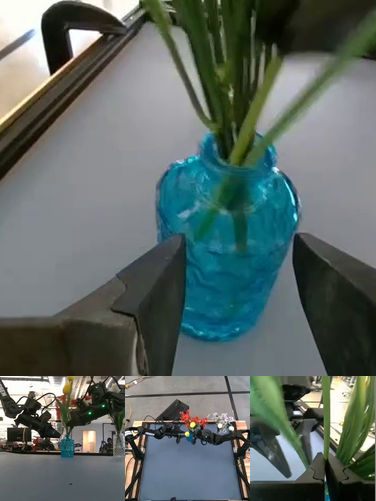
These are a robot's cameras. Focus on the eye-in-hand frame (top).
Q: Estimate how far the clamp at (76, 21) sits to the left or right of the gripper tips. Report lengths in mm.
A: Roughly 170 mm left for the clamp at (76, 21).
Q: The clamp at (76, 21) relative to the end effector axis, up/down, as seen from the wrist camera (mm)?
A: That's 110 mm up, gripper frame.
